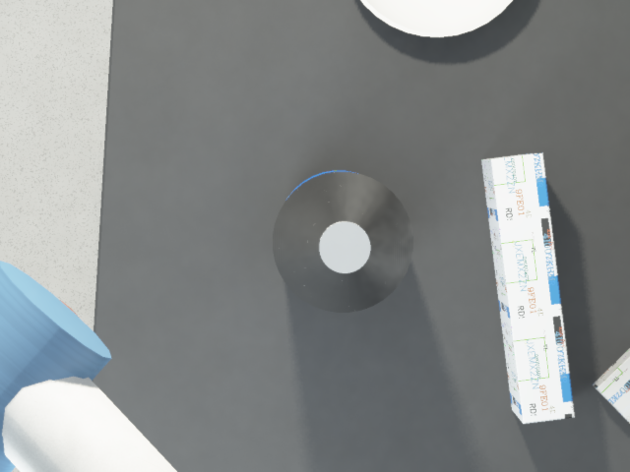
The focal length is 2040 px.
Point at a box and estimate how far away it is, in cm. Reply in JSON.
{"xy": [528, 287], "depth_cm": 142.2}
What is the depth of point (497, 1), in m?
1.472
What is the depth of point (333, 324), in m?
1.506
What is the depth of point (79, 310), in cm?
244.5
